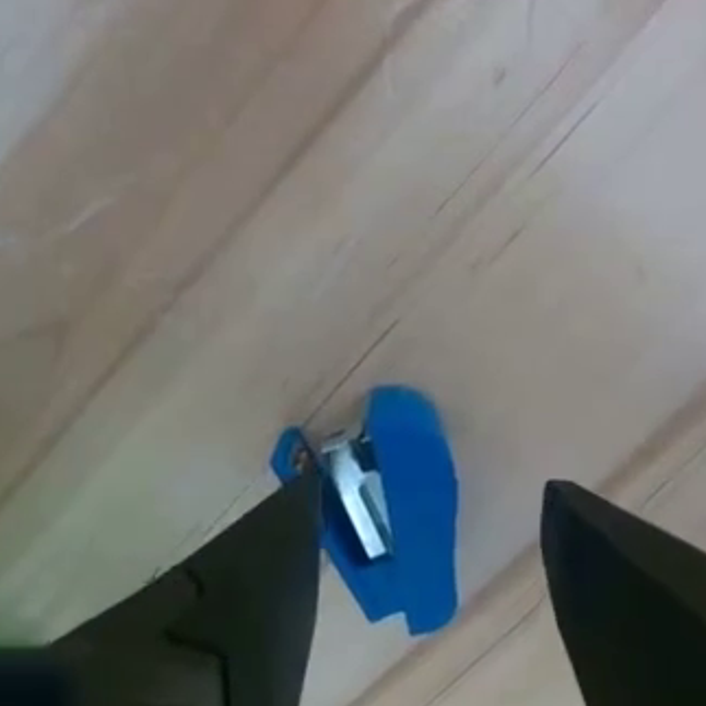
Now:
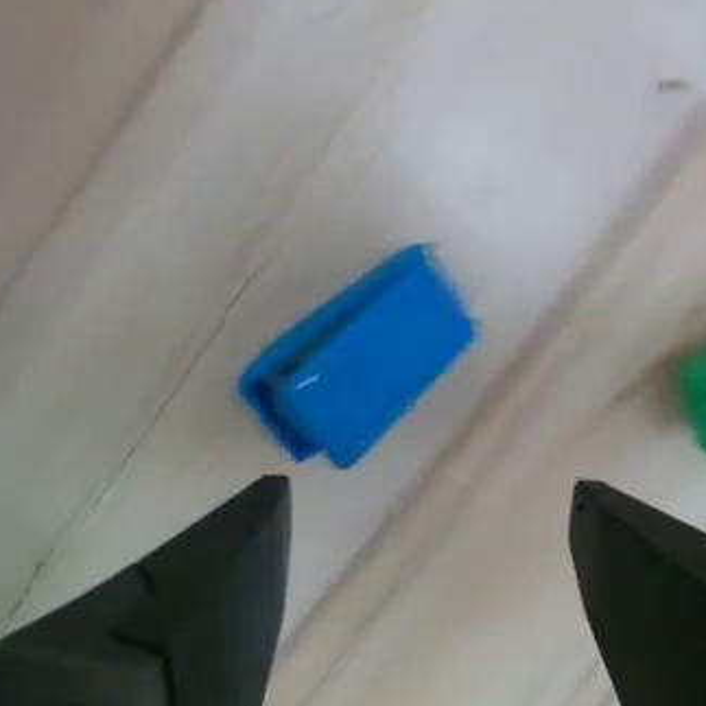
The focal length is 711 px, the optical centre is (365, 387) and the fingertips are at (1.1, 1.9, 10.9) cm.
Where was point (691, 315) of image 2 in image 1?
out of view
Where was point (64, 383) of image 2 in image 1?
[202, 407]
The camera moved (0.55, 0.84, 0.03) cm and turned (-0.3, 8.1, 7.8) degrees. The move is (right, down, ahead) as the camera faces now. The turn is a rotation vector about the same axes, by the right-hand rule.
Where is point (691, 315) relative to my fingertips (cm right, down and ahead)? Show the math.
In image 1: out of view, so can't triangulate
Depth ≈ 13.4 cm
Right of the camera = (x − centre x) × depth ÷ focal length = (691 − 365) × 13.4 ÷ 711 = 6.1 cm
Down from the camera = (y − centre y) × depth ÷ focal length = (315 − 387) × 13.4 ÷ 711 = -1.4 cm
Offset = (right, down, depth) − fingertips = (6.1, -1.4, 13.4) − (1.1, 1.9, 10.9) = (5.0, -3.3, 2.5) cm
Between the fingers? no
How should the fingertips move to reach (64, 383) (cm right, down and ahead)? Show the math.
In image 1: (202, 407)
Lens distortion: small
With the camera's turn undone = (202, 407) rotated by (0.3, -8.1, -7.8) degrees = (97, 434)
Shift in y = 434 − 383 = 51 px
Pixels from centre = 434 − 387 = 47 px
Depth = (focal length × move down − pixels from centre × move ahead) ÷ shift = (711 × 0.84 − 47 × 0.03) ÷ 51 = (597.24 − 1.41) ÷ 51 = 595.83 ÷ 51 = 11.7 cm
Right of the camera = (x − centre x) × depth ÷ focal length = (64 − 365) × 11.7 ÷ 711 = -5.0 cm
Down from the camera = (y − centre y) × depth ÷ focal length = (383 − 387) × 11.7 ÷ 711 = -0.1 cm
Offset = (right, down, depth) − fingertips = (-5.0, -0.1, 11.7) − (1.1, 1.9, 10.9) = (-6.1, -2.0, 0.8) cm
Between the fingers? no
